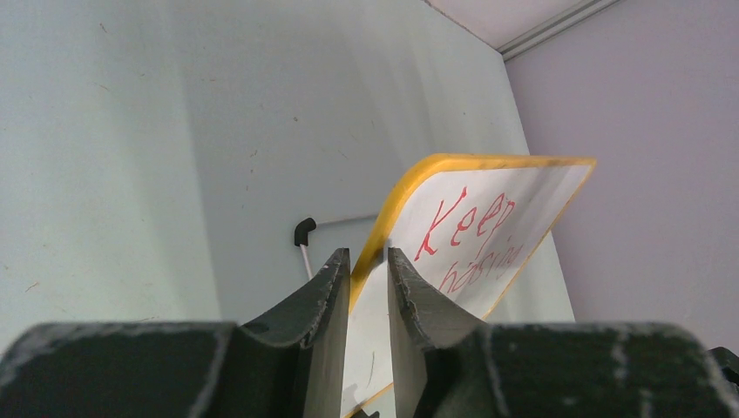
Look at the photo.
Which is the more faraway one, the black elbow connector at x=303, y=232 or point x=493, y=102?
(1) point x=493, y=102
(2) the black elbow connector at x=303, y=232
1
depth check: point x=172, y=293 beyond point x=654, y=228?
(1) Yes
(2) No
2
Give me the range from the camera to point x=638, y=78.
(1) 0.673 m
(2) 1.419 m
1
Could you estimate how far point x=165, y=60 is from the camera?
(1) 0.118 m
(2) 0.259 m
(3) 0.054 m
2
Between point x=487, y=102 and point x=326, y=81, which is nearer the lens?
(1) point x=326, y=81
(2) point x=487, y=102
1
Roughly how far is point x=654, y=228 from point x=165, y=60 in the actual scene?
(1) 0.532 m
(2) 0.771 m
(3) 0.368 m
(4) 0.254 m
2
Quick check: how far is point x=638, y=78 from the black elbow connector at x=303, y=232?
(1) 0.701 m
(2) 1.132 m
1
